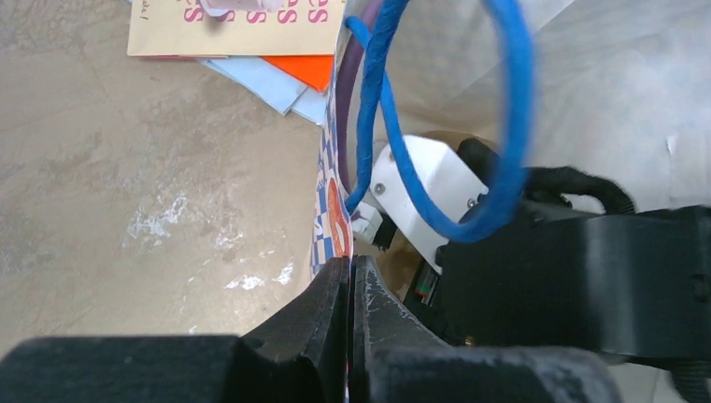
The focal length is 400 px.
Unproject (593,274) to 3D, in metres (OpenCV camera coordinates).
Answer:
(0.059, 0.018, 0.096)

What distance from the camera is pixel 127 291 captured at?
417 mm

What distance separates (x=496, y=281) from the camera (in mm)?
124

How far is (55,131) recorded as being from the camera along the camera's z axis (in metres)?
0.446

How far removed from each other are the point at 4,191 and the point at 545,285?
53.1 centimetres

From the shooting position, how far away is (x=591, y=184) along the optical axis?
0.525ft

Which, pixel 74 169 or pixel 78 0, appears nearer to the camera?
pixel 74 169

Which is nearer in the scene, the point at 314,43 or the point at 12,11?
the point at 314,43

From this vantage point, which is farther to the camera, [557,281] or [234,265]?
[234,265]

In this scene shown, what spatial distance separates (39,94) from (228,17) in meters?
0.224

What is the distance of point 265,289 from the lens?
1.377 feet

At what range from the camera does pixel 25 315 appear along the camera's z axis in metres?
0.411

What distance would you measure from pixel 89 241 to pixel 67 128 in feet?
0.422

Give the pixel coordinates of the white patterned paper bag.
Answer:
[625,63]

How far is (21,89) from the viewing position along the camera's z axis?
0.454 meters

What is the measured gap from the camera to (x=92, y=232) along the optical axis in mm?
427

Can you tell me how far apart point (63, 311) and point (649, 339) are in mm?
488

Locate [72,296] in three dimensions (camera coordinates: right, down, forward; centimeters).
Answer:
(-28.4, 9.6, 41.5)
